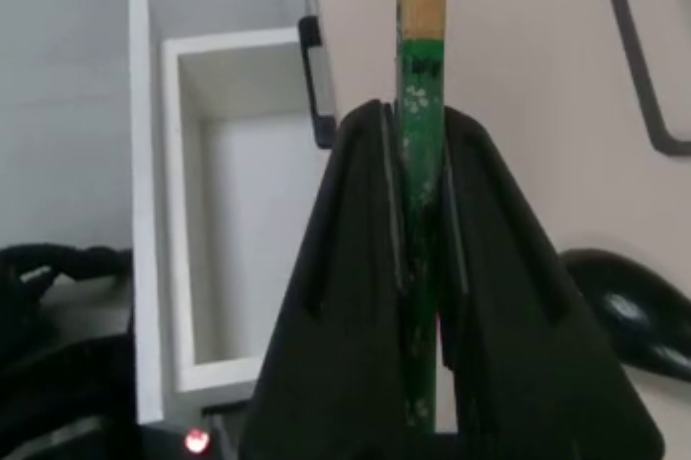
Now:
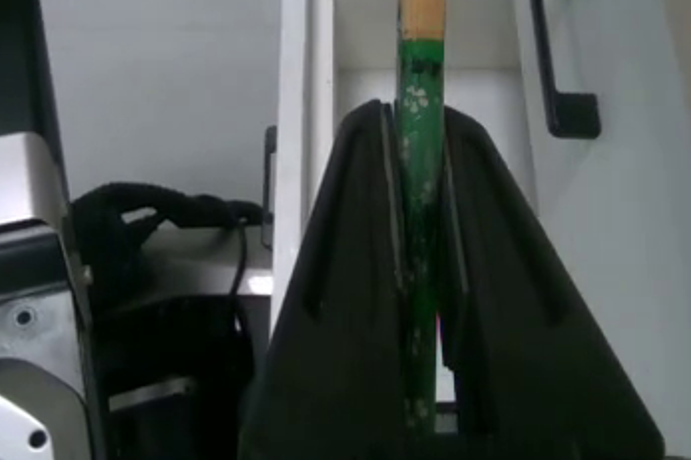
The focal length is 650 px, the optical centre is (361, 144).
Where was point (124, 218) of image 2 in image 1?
[22, 277]
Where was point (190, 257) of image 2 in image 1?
[88, 306]
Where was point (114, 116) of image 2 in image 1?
[11, 188]
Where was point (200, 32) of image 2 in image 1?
[88, 101]
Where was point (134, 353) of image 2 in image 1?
[42, 401]
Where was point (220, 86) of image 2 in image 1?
[111, 148]
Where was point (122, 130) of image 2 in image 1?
[20, 200]
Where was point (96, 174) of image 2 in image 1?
out of view
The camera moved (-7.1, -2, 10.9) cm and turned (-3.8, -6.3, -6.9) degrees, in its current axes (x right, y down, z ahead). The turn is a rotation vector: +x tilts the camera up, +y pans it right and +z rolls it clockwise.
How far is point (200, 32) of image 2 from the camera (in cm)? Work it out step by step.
In image 1: (88, 101)
Lens distortion: small
With the camera's turn undone = (88, 101) rotated by (3.8, 6.3, 6.9) degrees = (176, 33)
Disparity in x = 176 - 200 = -24 px
Pixels from centre = 176 - 361 = -185 px
Depth = (focal length * move right - pixels from centre * move ahead) / disparity = (650 * (-7.1) - (-185) * 10.9) / (-24) = (-4615 - (-2016.5)) / (-24) = -2598.5 / (-24) = 108.3 cm
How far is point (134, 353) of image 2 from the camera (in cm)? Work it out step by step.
In image 1: (42, 401)
Lens distortion: small
With the camera's turn undone = (42, 401) rotated by (3.8, 6.3, 6.9) degrees = (108, 309)
Disparity in y = 309 - 353 = -44 px
Pixels from centre = 309 - 144 = 165 px
Depth = (focal length * move down - pixels from centre * move ahead) / disparity = (650 * (-2) - 165 * 10.9) / (-44) = (-1300 - 1798.5) / (-44) = -3098.5 / (-44) = 70.4 cm
